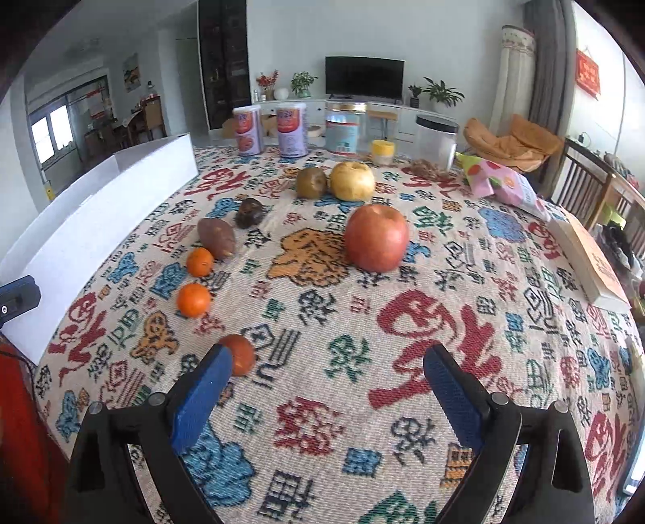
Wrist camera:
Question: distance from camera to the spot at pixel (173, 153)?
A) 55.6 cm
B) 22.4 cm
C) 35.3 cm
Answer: C

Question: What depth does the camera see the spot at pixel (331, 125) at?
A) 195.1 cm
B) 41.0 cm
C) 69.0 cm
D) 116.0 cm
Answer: B

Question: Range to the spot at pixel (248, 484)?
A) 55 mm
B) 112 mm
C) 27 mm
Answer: B

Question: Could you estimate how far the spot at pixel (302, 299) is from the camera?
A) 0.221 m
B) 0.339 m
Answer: A

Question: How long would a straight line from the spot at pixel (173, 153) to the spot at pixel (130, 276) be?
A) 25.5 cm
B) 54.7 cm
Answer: A

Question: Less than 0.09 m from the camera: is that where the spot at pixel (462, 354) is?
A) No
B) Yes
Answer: A

